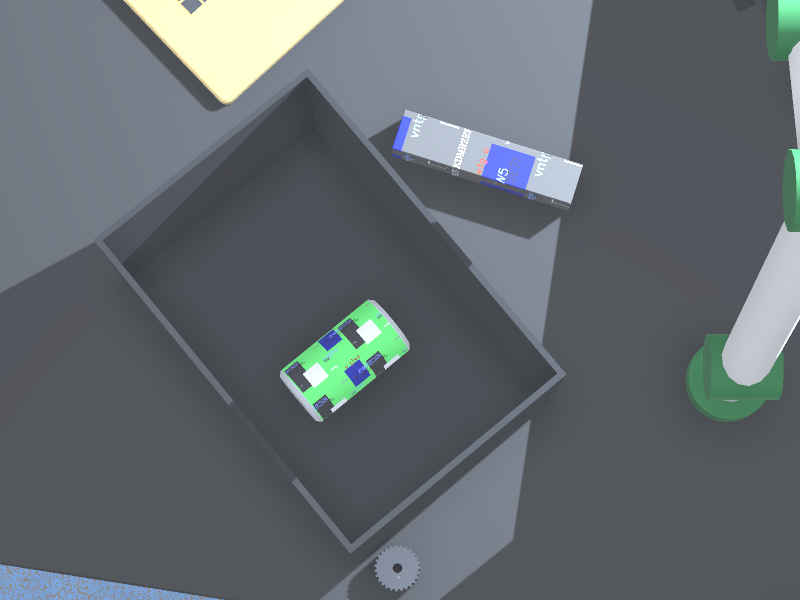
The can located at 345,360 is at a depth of 230 centimetres.
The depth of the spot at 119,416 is 236 centimetres.
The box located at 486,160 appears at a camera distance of 237 centimetres.
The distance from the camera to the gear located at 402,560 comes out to 232 centimetres.
